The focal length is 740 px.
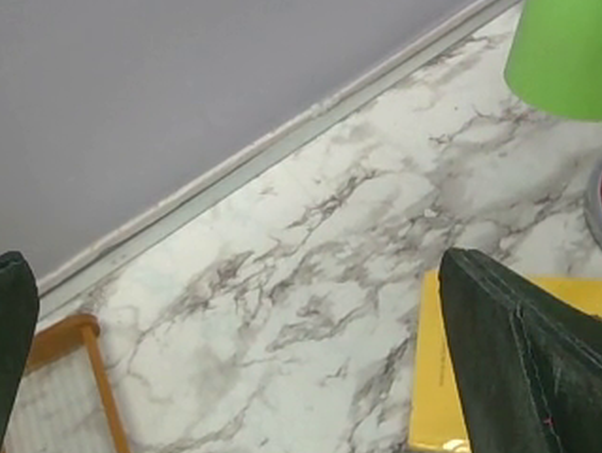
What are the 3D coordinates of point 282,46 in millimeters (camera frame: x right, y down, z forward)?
(-18, -174, 706)

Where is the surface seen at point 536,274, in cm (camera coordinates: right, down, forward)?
(19.7, 3.9, 63.0)

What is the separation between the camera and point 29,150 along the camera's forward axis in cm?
63.5

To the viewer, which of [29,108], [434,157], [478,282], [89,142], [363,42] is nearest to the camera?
[478,282]

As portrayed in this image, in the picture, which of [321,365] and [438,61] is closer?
[321,365]

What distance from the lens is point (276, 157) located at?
759 mm

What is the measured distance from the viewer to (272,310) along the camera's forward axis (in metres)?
0.68

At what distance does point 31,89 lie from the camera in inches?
23.33

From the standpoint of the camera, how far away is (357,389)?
623mm

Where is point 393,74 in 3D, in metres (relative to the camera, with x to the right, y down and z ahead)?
(0.097, -0.161, 0.776)

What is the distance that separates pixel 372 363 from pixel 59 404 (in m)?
0.29

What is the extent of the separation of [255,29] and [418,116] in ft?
0.61

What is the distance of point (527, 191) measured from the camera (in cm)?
67.4

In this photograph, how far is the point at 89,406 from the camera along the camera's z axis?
671 millimetres

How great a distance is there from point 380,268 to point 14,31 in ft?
1.20

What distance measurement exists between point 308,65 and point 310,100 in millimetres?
48

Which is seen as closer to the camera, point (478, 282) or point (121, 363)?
point (478, 282)

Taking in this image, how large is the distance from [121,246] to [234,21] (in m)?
0.26

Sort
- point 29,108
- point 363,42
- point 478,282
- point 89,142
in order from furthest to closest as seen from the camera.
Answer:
point 363,42, point 89,142, point 29,108, point 478,282

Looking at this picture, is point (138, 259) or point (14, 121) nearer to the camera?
point (14, 121)

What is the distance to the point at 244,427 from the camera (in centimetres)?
63.0

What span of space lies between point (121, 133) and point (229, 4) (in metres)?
0.15

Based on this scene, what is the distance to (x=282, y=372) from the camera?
64.6cm
